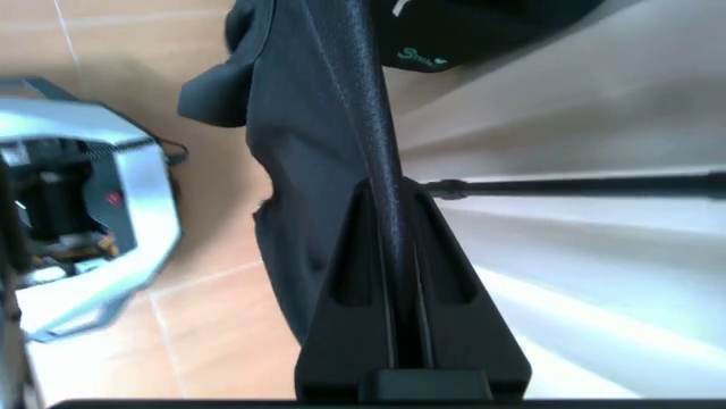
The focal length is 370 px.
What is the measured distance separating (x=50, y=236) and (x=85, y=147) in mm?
226

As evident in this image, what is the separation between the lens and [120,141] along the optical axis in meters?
0.845

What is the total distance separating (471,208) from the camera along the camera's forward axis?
924 millimetres

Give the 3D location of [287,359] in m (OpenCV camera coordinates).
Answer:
(-0.262, 0.550, 1.306)

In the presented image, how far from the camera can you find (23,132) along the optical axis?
2.556 feet

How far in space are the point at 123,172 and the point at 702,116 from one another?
3.418ft

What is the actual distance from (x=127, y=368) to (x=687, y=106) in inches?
56.99

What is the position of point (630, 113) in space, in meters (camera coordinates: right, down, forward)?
(0.354, -0.121, 0.479)

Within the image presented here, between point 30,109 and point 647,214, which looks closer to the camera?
point 647,214

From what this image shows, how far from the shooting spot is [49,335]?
2.949 ft

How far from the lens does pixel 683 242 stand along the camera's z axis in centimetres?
48.9

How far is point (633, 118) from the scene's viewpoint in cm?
47.5

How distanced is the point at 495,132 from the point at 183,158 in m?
0.762

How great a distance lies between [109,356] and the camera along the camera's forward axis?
3.622 ft

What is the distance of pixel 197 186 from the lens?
1.159 m

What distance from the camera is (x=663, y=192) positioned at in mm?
298

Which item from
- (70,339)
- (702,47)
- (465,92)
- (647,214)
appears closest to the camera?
(702,47)

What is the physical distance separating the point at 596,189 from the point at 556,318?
0.458 meters

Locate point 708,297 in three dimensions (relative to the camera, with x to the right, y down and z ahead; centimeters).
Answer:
(44.8, 11.8, 46.9)

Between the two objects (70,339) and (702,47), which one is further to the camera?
(70,339)

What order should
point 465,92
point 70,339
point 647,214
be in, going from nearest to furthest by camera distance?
1. point 647,214
2. point 465,92
3. point 70,339

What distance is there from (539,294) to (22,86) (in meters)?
1.190

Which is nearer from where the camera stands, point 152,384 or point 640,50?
point 640,50
